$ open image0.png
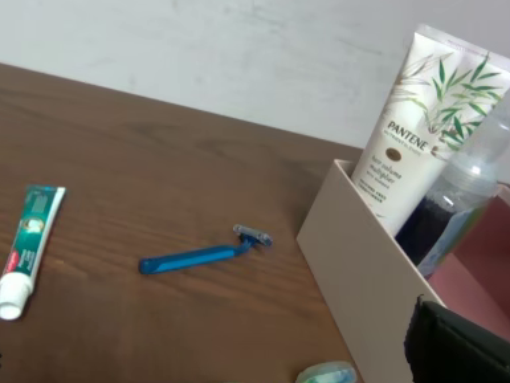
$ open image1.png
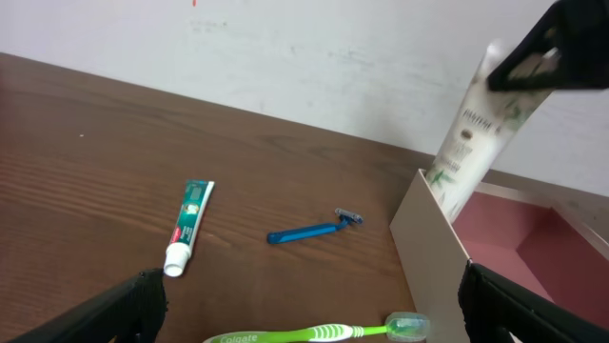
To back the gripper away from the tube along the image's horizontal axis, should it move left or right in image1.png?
Right.
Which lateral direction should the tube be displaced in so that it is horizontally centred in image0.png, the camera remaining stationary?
Left.
